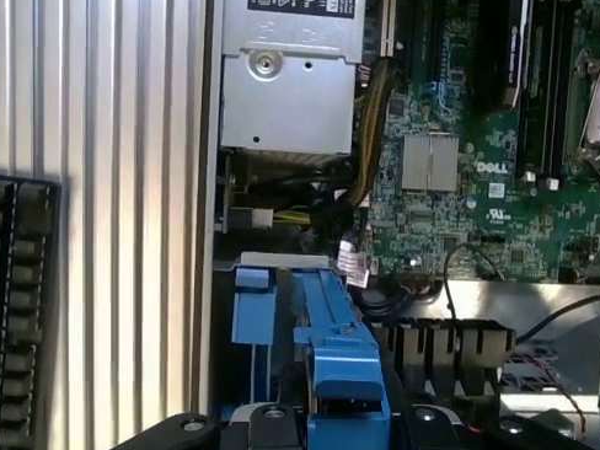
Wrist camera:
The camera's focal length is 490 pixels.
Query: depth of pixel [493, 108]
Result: around 0.339 m
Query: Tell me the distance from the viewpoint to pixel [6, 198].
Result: around 0.354 m
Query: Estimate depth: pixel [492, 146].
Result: around 0.392 m
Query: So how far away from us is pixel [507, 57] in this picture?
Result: around 0.318 m
